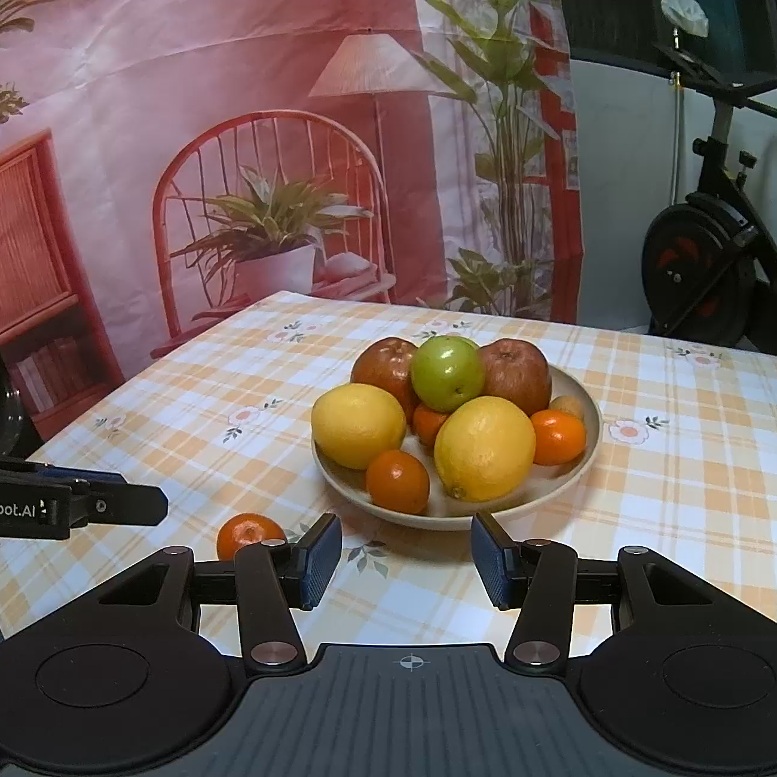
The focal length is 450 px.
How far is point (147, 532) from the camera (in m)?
0.271
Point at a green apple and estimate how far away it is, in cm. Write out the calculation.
Location: (448, 373)
Edge pixels: (414, 391), (478, 352)
Apparent size = sqrt((478 - 414)^2 + (391 - 352)^2) = 75 px
Real size: about 4.7 cm
Distance = focal length * real size / apparent size = 450 * 4.7 / 75 = 28.2 cm
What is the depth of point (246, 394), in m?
0.419
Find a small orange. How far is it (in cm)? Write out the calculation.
Location: (561, 435)
Edge pixels: (557, 410), (561, 463)
Apparent size = sqrt((561 - 557)^2 + (463 - 410)^2) = 53 px
Real size: about 3.3 cm
Distance = focal length * real size / apparent size = 450 * 3.3 / 53 = 28.0 cm
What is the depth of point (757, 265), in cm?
88.9
